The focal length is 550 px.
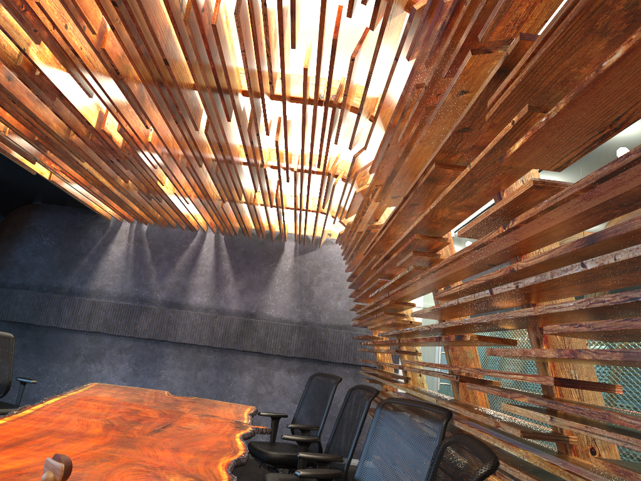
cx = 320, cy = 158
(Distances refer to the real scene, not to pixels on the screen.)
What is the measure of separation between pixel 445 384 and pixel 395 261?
11.2 feet

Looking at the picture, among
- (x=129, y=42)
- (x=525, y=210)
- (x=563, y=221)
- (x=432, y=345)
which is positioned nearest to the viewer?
(x=563, y=221)

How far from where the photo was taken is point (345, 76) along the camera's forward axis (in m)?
4.50

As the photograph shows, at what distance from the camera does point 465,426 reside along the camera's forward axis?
2.58m

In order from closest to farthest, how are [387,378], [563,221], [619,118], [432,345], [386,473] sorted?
[619,118], [563,221], [386,473], [432,345], [387,378]

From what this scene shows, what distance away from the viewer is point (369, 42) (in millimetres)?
3984

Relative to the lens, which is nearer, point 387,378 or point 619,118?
point 619,118

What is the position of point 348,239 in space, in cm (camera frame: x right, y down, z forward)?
(32, 93, 626)

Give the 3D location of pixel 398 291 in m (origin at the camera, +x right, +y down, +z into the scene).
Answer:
(0.54, 0.93, 3.83)

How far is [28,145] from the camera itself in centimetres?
535

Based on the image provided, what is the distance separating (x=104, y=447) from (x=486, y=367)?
3.59m

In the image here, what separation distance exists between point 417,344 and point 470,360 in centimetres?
40

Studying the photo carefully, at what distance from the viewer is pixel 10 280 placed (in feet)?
26.8

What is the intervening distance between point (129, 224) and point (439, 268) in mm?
6808

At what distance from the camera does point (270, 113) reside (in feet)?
13.3

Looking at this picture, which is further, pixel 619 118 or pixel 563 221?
pixel 563 221

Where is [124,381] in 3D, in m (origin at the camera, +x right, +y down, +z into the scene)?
(-2.78, 3.16, 7.78)

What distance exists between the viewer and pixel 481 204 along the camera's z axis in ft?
8.28

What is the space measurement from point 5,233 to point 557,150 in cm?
878

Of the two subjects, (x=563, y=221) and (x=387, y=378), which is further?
(x=387, y=378)

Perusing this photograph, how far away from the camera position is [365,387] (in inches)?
156

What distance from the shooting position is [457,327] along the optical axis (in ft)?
8.67

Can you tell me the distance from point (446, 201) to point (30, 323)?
754 centimetres
